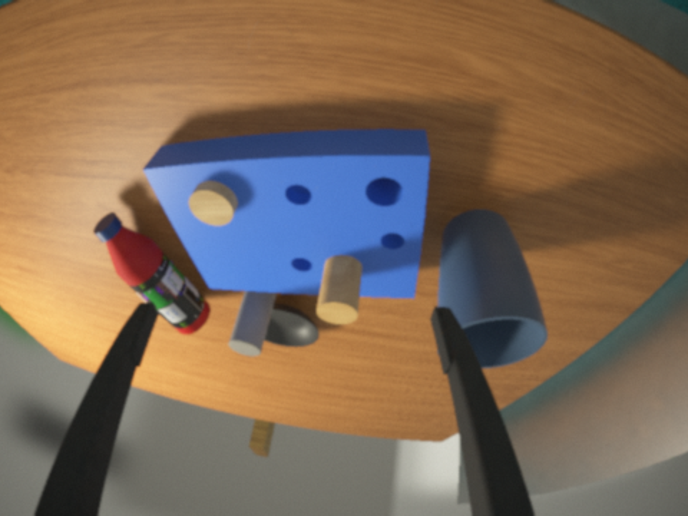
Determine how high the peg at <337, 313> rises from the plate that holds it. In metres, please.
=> 0.046 m
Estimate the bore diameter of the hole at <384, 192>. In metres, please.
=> 0.026 m
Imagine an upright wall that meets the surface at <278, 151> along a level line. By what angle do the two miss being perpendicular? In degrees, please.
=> 88 deg
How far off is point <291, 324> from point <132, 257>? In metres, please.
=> 0.219 m
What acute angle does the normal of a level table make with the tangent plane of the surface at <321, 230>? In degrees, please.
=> 90 deg
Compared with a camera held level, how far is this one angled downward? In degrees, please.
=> 39 deg
